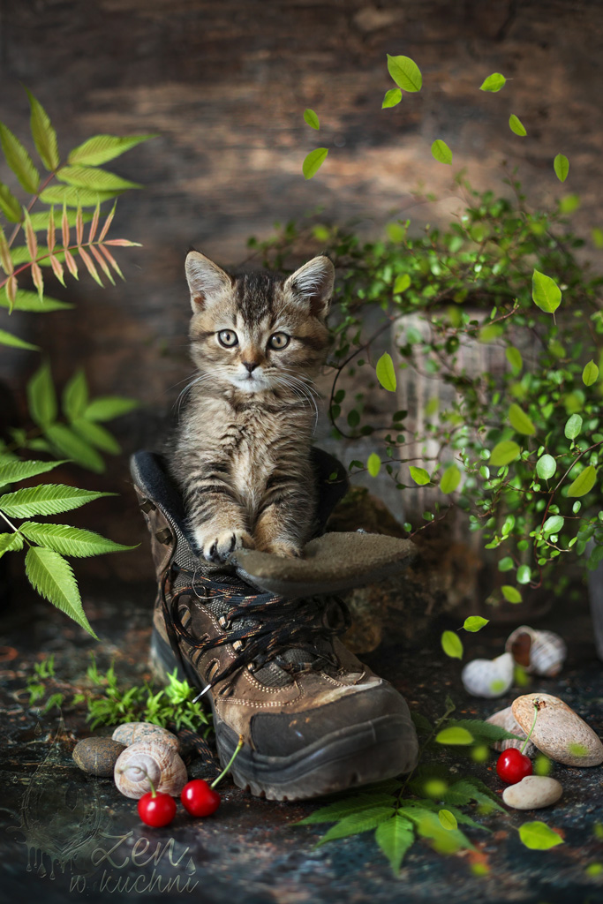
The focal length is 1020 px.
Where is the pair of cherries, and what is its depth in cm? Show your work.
Position in the image: (189, 797)
Endpoints: (141, 819), (242, 745)
Size in the image = √((242 - 141)² + (819 - 745)²) = 125 px
Real size ≈ 6.0 cm
Depth = focal length · real size / size in the image = 1020 · 6.0 / 125 = 49.0 cm
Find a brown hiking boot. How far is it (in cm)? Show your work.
Position in the image: (278, 648)
Endpoints: (148, 453), (360, 784)
Size in the image = √((360 - 148)² + (784 - 453)²) = 393 px
Real size ≈ 20.2 cm
Depth = focal length · real size / size in the image = 1020 · 20.2 / 393 = 52.4 cm
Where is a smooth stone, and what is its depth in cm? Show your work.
Position in the image: (144, 734)
Endpoints: (115, 730), (177, 739)
Size in the image = √((177 - 115)² + (739 - 730)²) = 63 px
Real size ≈ 3.4 cm
Depth = focal length · real size / size in the image = 1020 · 3.4 / 63 = 55.0 cm
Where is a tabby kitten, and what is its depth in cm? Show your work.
Position in the image: (252, 406)
Endpoints: (240, 547), (262, 273)
Size in the image = √((262 - 240)² + (547 - 273)²) = 275 px
Real size ≈ 16.1 cm
Depth = focal length · real size / size in the image = 1020 · 16.1 / 275 = 59.7 cm
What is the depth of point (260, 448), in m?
0.590
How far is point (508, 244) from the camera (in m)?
0.651
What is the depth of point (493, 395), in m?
0.692
